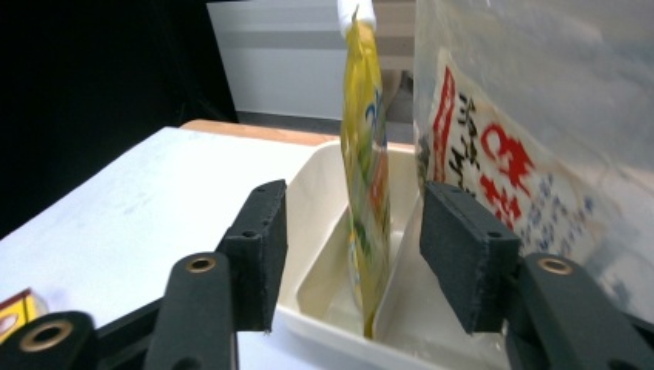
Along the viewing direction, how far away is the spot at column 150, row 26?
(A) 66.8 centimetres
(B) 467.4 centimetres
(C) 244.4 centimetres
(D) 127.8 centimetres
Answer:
D
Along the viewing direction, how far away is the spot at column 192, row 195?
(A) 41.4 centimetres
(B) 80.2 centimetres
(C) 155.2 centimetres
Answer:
A
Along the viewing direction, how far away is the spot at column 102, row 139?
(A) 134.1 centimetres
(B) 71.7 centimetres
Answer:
A
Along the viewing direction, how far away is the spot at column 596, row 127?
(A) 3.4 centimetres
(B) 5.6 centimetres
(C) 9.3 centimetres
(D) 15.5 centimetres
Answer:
C
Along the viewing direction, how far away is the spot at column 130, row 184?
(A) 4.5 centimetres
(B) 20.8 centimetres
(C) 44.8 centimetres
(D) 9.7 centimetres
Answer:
C
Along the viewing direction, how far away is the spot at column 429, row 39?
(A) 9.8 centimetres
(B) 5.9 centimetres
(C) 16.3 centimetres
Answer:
C
